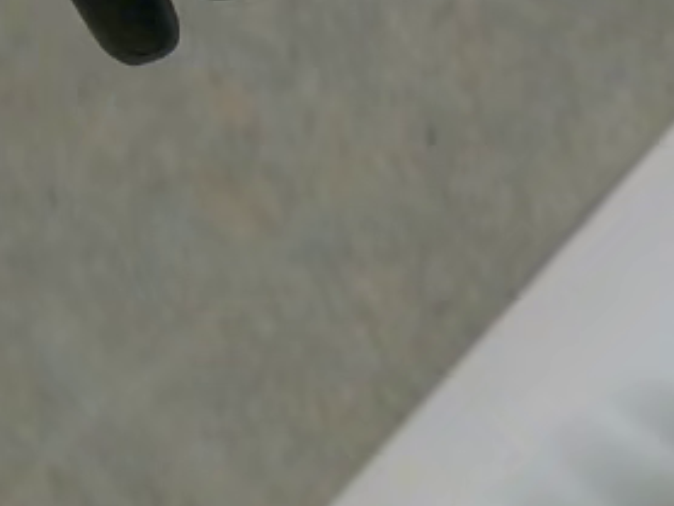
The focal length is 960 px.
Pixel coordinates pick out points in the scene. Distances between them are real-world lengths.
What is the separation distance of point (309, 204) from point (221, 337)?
0.085 metres

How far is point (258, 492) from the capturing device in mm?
537

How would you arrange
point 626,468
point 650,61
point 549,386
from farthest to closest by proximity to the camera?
1. point 650,61
2. point 549,386
3. point 626,468

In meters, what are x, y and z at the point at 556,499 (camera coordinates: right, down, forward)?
(0.083, 0.094, 0.351)

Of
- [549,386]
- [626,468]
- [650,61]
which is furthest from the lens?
[650,61]

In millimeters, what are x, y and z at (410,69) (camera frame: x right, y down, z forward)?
(42, -101, 525)

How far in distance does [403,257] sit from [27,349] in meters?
0.199

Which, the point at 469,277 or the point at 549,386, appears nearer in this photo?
the point at 549,386

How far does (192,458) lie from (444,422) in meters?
0.139

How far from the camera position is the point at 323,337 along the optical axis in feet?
1.748

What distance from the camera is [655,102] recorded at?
539 mm

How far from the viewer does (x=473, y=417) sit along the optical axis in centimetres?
46.9

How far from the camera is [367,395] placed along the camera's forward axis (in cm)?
53.8

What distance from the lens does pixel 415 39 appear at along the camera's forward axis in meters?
0.524

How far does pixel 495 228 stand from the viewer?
0.536m

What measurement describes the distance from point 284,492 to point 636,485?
10.36 inches

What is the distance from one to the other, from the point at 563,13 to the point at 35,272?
1.035 feet

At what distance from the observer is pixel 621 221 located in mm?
498

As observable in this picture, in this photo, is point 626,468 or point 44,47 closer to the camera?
point 626,468

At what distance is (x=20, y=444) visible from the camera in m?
0.523

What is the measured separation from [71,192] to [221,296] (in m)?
0.091

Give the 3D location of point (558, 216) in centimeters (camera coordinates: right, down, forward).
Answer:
(12.8, -2.1, 53.9)
